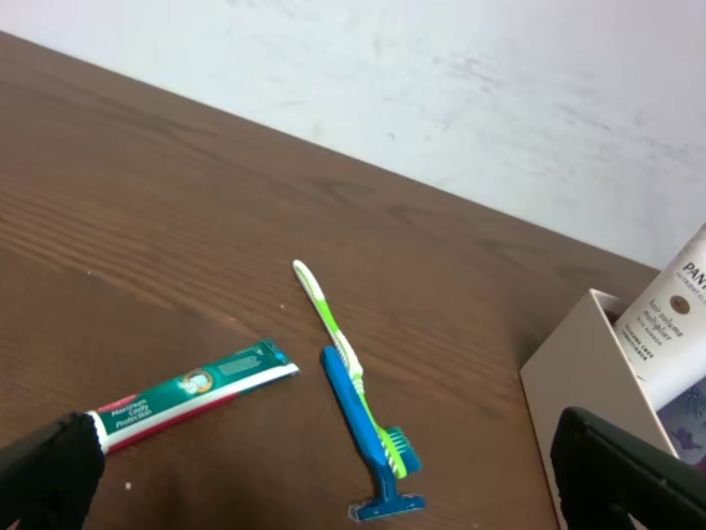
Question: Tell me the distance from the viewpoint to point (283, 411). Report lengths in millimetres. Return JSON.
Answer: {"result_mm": 282}

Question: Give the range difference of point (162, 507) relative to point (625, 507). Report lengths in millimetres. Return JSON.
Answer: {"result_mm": 139}

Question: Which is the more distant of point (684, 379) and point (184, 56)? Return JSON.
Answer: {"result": "point (184, 56)"}

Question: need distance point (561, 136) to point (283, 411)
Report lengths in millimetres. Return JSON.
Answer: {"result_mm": 469}

